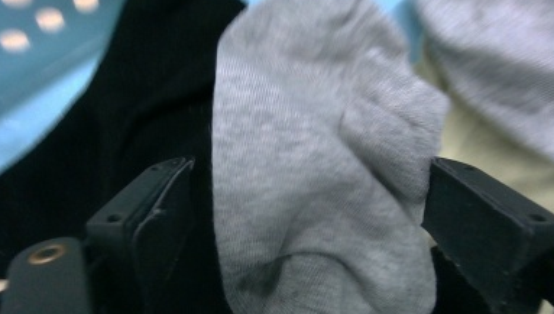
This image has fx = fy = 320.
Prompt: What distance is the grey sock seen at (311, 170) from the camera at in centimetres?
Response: 9.1

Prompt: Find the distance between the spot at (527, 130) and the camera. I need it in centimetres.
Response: 10.7

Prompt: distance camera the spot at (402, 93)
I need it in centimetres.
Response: 10.4

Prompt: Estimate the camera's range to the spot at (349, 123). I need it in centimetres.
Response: 10.1

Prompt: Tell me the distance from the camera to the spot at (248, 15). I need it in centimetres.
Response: 11.0

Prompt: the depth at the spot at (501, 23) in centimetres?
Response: 11.2

